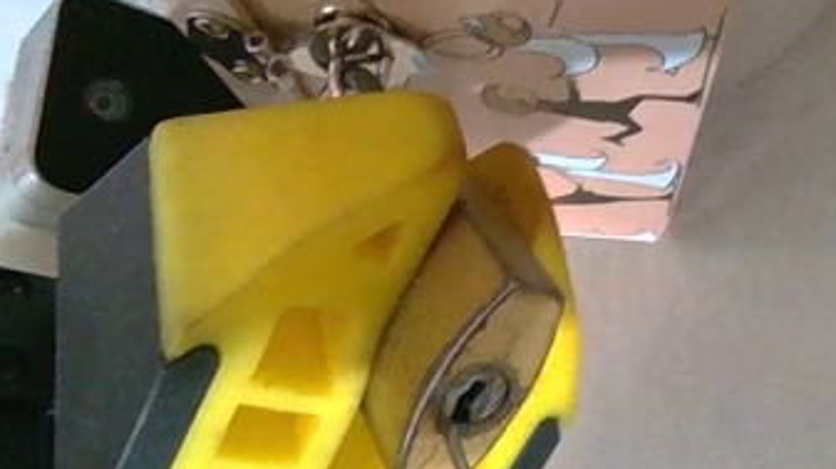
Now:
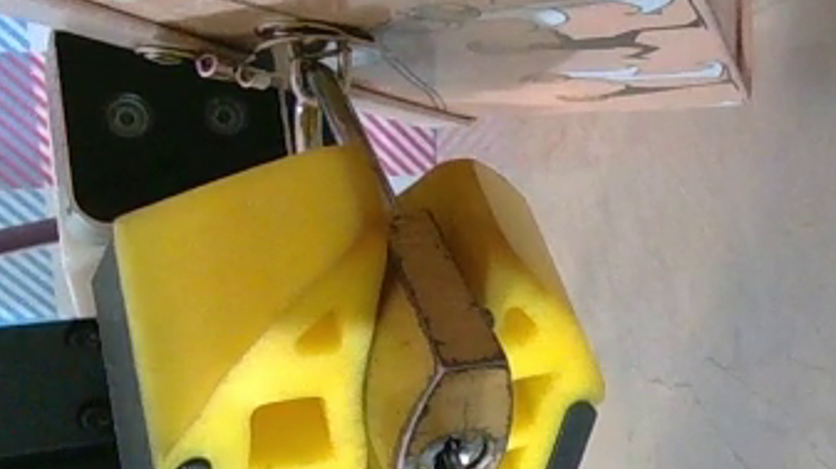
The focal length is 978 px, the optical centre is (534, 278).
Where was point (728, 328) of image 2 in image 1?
out of view
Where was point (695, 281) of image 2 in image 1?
hidden
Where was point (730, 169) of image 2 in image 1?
[610, 318]
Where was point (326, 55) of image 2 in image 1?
moved
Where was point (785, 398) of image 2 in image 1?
out of view
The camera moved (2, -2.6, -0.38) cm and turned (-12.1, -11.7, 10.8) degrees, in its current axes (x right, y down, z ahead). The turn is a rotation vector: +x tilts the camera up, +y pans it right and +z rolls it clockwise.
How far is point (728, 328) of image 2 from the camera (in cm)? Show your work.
In image 1: out of view, so can't triangulate
Depth by eye ≈ 27.8 cm
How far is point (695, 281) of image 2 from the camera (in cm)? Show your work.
In image 1: hidden, so can't triangulate
Depth by eye ≈ 29.5 cm
